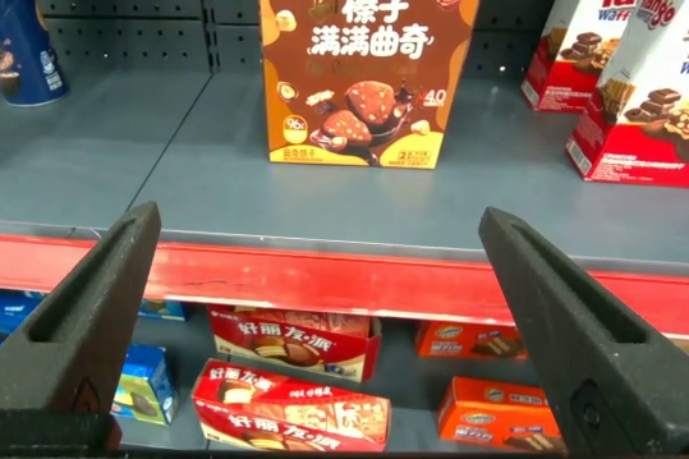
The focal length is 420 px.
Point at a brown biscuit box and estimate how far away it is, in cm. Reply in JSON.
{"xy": [364, 56], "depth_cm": 27.4}
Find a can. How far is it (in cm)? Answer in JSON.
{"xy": [7, 21], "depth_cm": 37.4}
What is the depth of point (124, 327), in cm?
9.6
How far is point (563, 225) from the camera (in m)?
0.29
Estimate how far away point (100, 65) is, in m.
0.50
